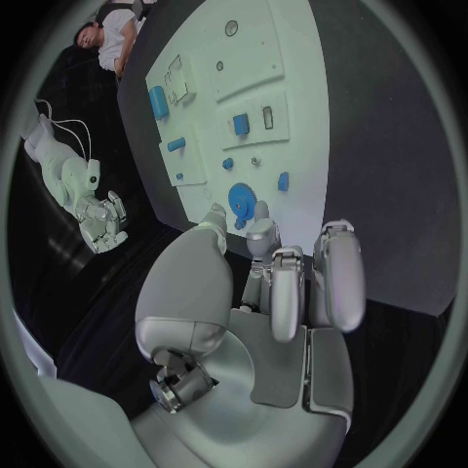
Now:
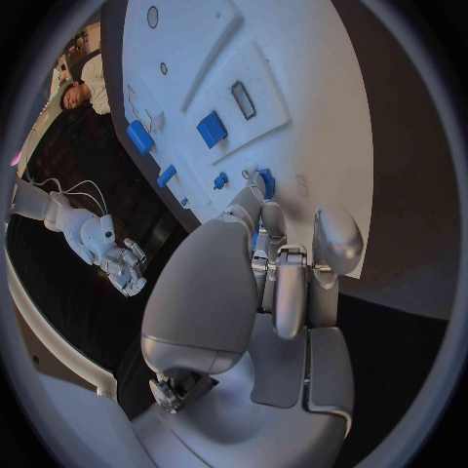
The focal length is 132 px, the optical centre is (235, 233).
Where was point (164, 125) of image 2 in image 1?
[190, 103]
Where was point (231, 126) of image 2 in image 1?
[254, 128]
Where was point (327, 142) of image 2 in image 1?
[305, 157]
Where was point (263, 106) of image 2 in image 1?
[278, 126]
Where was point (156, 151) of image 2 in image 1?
[165, 122]
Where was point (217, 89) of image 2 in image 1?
[254, 103]
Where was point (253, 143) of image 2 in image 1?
[262, 145]
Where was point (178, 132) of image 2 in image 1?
[203, 114]
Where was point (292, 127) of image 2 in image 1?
[288, 143]
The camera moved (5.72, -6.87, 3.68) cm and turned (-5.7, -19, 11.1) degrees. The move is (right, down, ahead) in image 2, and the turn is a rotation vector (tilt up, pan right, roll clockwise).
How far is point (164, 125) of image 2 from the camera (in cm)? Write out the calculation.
Match in image 1: (190, 103)
Lens distortion: too large to triangulate
Depth ≈ 17.0 cm
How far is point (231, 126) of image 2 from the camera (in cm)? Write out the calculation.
Match in image 1: (254, 128)
Lens distortion: too large to triangulate
Depth ≈ 10.7 cm
